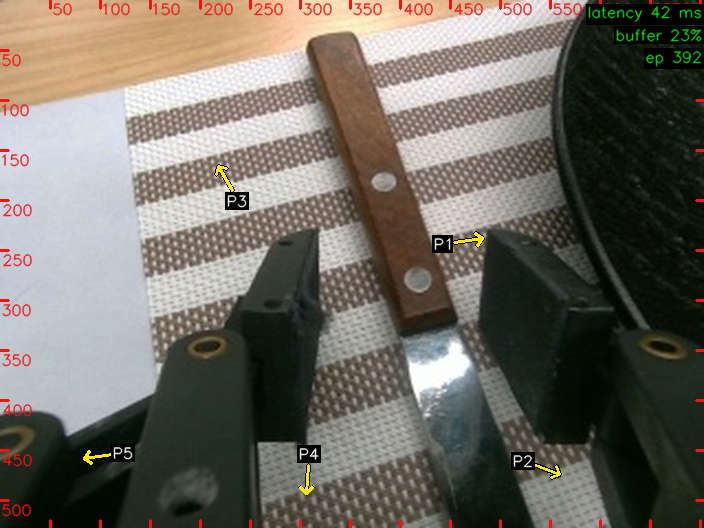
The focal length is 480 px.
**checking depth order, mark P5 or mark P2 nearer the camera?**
Mark P5.

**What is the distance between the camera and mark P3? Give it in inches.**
5.2 inches.

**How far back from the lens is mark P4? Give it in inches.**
3.6 inches.

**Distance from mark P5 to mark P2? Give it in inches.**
3.3 inches.

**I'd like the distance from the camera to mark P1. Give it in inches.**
4.7 inches.

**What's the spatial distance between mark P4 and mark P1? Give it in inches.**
2.8 inches.

